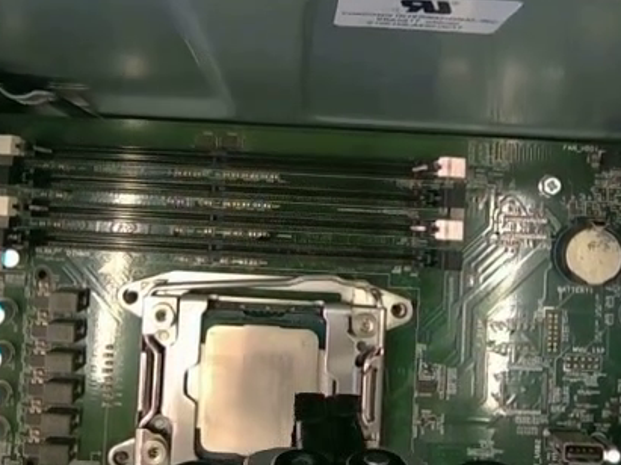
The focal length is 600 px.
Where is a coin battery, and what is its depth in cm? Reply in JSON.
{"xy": [591, 254], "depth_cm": 20.6}
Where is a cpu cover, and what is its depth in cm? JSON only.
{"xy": [157, 363], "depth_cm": 20.4}
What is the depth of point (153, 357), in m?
0.204
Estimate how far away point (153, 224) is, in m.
0.210
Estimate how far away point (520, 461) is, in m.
0.208
